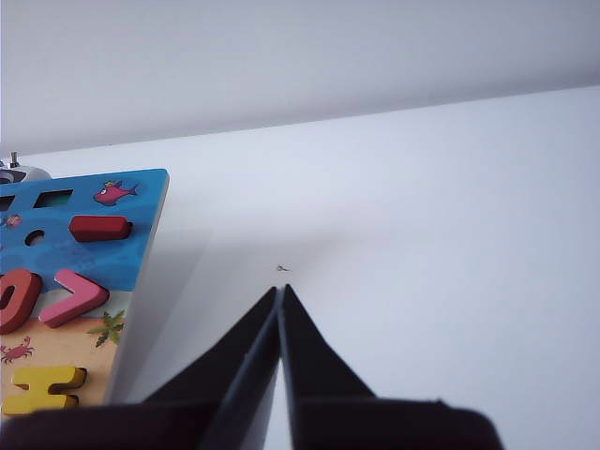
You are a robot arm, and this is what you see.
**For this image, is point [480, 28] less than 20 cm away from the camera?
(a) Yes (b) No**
b

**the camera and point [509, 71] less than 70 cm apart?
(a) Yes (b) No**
a

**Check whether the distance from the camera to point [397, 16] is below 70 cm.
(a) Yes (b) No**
a

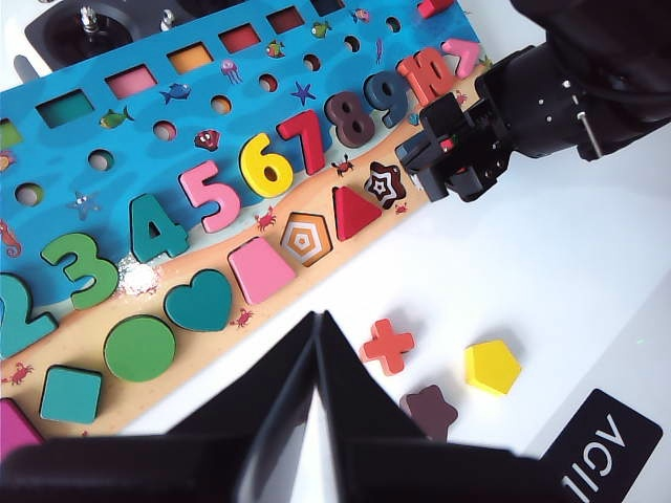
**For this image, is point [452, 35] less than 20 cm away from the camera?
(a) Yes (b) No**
b

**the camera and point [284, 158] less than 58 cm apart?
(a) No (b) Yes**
b

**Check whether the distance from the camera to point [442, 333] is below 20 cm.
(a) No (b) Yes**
a

